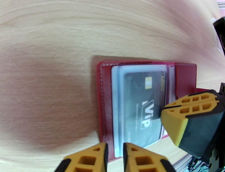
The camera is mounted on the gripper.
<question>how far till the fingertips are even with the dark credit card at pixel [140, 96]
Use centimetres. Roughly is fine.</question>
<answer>3</answer>
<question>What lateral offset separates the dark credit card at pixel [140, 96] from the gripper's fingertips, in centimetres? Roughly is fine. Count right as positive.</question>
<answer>2</answer>
